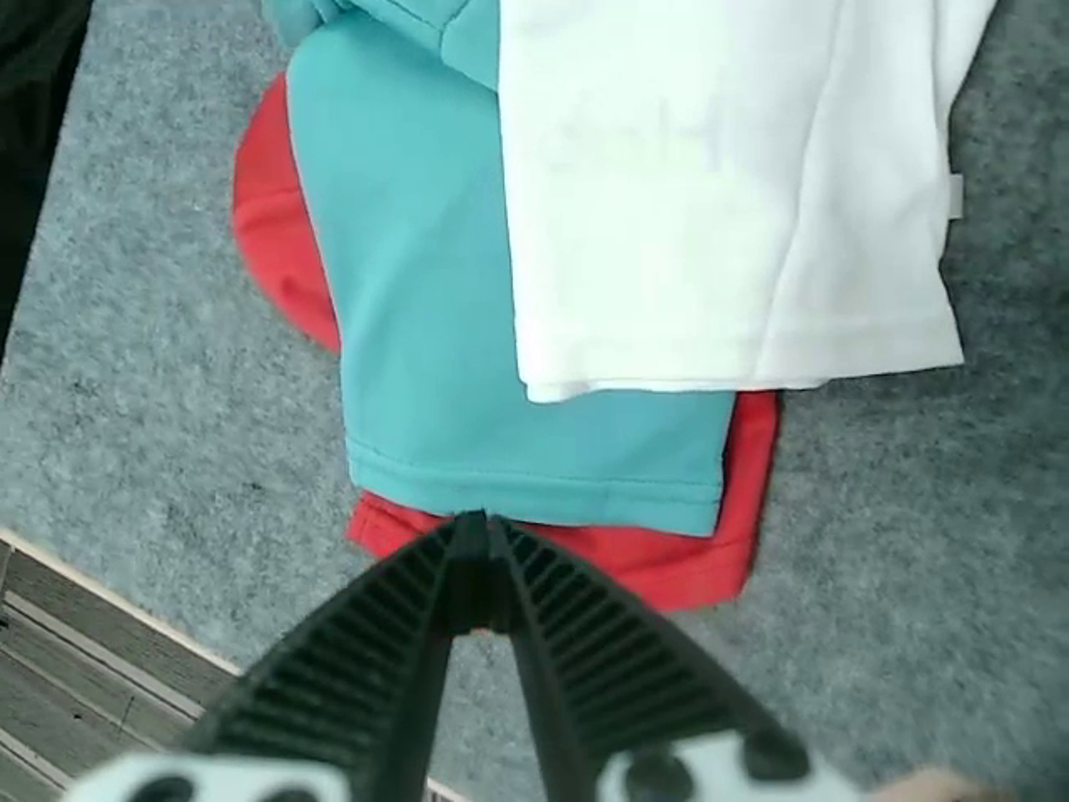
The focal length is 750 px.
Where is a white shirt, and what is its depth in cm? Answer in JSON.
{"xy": [720, 184], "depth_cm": 20.5}
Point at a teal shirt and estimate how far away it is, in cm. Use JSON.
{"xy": [435, 303], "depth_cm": 23.2}
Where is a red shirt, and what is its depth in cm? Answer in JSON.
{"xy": [284, 216], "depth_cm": 28.9}
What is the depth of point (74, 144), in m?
0.353
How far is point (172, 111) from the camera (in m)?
0.335
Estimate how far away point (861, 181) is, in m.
0.217
